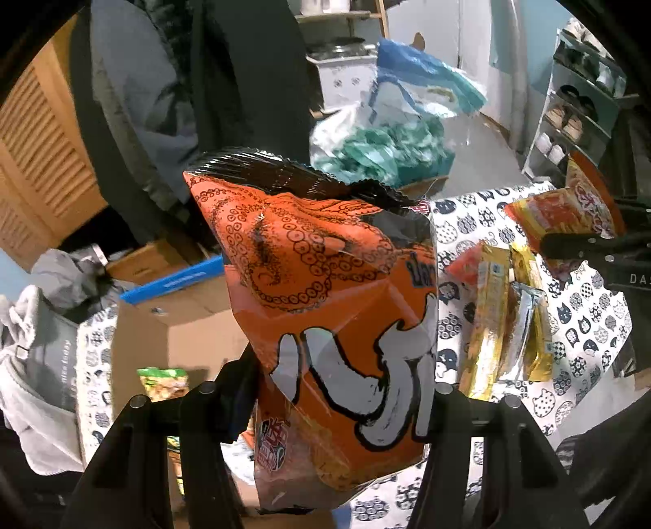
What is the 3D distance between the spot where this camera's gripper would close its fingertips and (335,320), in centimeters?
6.4

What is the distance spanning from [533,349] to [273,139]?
0.511 meters

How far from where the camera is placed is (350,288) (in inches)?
2.75

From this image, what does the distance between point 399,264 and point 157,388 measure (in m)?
0.299

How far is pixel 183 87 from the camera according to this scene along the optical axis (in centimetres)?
35.0

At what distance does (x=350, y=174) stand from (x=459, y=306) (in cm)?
30.0

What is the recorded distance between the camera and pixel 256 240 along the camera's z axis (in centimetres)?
7.1

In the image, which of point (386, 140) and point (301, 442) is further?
point (386, 140)

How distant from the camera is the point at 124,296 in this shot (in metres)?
0.254

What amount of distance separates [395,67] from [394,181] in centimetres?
23.2

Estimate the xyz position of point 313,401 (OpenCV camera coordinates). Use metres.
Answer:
(-0.003, 0.039, 0.069)

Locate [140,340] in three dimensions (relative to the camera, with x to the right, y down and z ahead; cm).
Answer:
(-25.5, 9.2, 26.8)

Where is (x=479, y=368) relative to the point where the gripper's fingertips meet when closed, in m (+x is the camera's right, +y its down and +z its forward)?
(0.174, 0.070, 0.095)

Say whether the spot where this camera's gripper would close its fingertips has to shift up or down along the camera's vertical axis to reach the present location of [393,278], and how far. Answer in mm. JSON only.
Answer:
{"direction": "up", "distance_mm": 33}

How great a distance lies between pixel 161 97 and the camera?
318mm

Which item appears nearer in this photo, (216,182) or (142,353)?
(216,182)

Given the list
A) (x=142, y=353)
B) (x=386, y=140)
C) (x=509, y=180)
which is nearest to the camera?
(x=142, y=353)

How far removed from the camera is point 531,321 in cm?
24.3

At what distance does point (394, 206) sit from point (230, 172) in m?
0.061

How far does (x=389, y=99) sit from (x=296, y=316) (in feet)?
1.750

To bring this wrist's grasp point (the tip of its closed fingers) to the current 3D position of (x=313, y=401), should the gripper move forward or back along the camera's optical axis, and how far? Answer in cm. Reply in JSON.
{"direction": "back", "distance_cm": 6.1}

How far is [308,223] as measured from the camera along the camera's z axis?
74 millimetres

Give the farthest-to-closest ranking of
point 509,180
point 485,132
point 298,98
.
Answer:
point 485,132, point 509,180, point 298,98

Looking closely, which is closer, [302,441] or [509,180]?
[302,441]

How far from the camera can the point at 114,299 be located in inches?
25.23

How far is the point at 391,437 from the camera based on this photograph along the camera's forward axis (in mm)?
64

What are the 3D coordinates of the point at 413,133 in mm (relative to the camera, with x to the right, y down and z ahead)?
(180, -284, 424)
